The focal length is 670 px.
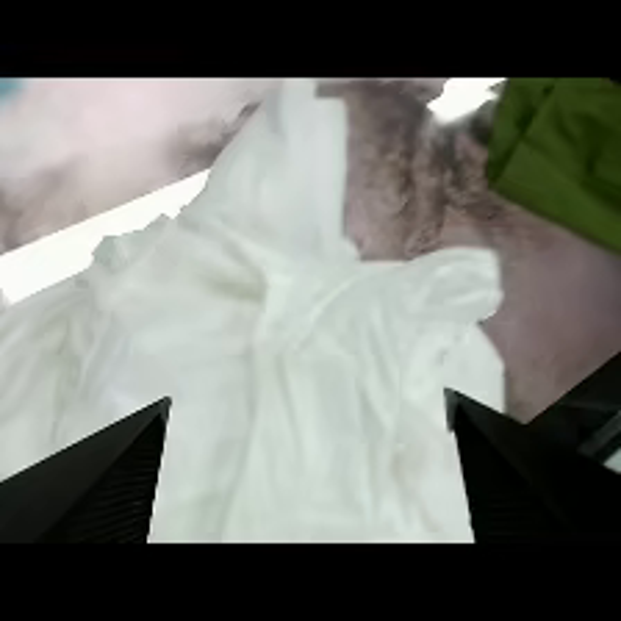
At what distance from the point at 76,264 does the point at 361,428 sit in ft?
0.77

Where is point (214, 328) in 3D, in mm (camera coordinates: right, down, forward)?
(-54, 5, 479)

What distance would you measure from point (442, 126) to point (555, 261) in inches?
6.08

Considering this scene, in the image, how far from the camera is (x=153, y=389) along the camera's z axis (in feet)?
1.49

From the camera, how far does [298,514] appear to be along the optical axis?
1.485 feet

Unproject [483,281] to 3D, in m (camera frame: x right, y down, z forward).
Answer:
(0.159, -0.033, 0.546)

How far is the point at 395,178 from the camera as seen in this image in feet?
1.82

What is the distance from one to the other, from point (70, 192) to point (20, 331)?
4.27 inches

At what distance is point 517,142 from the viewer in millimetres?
587

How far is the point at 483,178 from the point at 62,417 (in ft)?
1.30

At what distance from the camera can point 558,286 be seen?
0.57 meters

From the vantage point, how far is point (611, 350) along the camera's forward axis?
0.57m

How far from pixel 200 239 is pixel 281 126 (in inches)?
4.74

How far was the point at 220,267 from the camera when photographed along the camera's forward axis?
49.3 centimetres

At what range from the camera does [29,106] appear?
493mm

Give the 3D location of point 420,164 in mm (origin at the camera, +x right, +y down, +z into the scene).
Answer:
(111, -133, 566)

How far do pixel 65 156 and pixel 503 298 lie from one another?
0.36 m

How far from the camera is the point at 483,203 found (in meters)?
0.57
